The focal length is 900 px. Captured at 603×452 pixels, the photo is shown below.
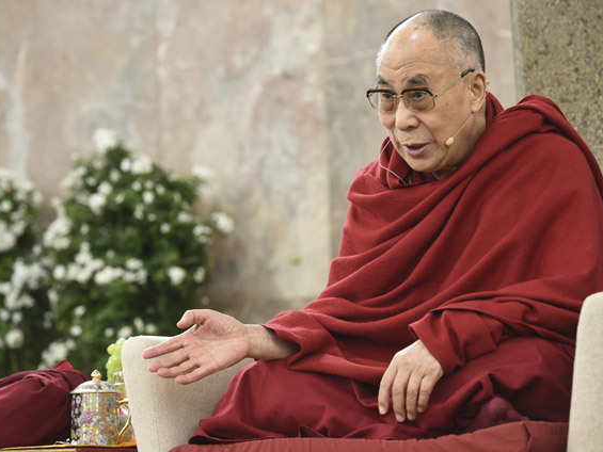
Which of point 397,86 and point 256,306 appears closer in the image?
point 397,86

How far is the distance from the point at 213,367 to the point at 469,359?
573mm

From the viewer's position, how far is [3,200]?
18.0 feet

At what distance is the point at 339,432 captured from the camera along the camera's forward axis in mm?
1948

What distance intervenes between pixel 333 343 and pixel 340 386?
158 mm

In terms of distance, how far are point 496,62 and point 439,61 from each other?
2341 mm

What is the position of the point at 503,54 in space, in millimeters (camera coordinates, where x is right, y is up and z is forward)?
(1016, 863, 4569)

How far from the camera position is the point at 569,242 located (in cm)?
206

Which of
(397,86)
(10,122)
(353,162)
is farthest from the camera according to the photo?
(10,122)

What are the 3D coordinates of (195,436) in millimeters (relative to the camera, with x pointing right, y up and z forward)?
(-235, -469, 2008)

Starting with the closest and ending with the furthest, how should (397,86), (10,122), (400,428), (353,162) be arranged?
(400,428) < (397,86) < (353,162) < (10,122)

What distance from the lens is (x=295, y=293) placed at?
17.3 ft

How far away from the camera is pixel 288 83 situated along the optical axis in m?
5.33

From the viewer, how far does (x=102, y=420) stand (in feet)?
7.65

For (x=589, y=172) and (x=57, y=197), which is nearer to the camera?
(x=589, y=172)

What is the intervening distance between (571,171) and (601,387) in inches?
26.8

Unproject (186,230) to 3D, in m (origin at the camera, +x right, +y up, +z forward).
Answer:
(-0.67, -0.03, 5.25)

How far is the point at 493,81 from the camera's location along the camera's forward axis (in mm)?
4556

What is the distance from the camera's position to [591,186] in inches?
84.8

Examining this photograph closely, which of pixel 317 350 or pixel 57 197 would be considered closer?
pixel 317 350

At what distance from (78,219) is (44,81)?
3.99 feet

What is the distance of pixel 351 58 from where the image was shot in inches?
201

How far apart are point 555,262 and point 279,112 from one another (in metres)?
3.46
